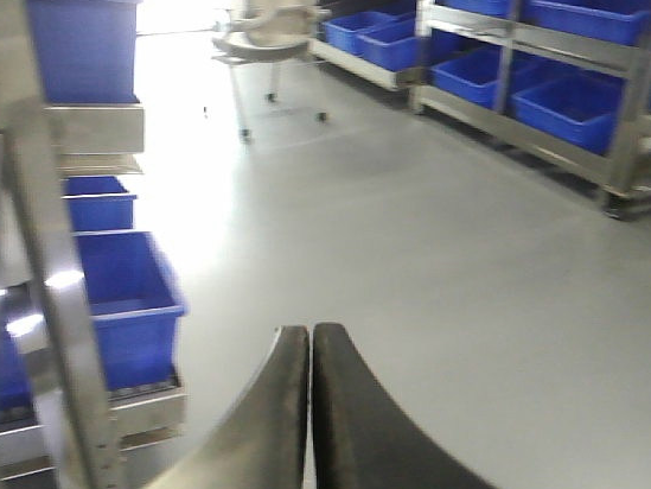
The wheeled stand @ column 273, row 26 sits 9.3 ft from the camera.
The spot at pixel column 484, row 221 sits 7.1 ft from the camera.
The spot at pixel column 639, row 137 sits 6.7 ft from the camera.
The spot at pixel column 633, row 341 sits 5.3 ft from the camera.
